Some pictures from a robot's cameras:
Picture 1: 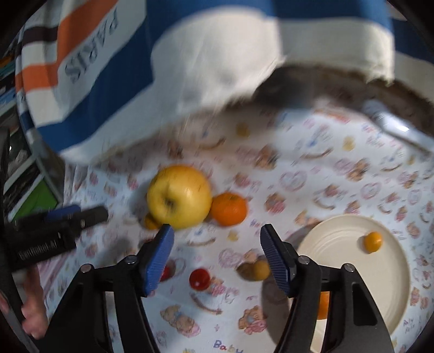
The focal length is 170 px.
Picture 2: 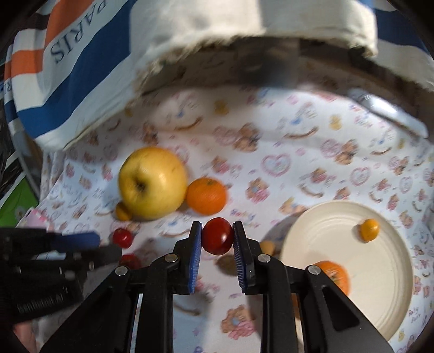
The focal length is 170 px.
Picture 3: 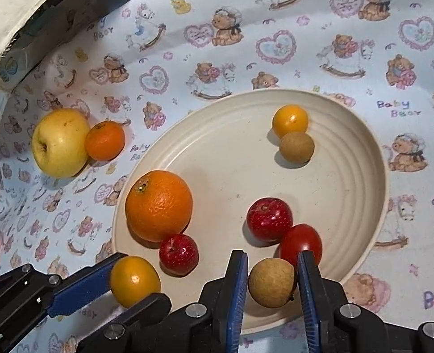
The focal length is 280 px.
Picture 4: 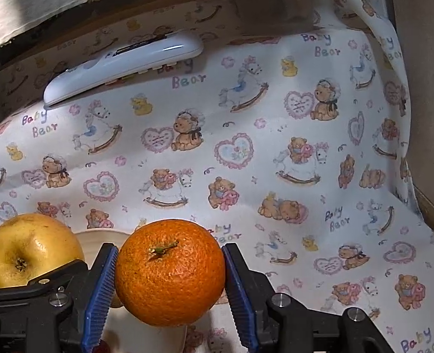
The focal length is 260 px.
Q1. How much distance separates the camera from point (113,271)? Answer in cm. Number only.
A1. 9.9

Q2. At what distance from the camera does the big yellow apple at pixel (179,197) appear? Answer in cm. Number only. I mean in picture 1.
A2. 18.6

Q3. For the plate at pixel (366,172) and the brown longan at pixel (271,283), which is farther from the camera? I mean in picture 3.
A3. plate

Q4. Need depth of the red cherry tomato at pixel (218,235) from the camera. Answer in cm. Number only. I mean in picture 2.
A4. 10.9

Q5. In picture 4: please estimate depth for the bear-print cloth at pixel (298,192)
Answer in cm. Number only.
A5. 24.2

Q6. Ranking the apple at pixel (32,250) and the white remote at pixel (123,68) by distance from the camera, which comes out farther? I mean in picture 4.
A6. white remote

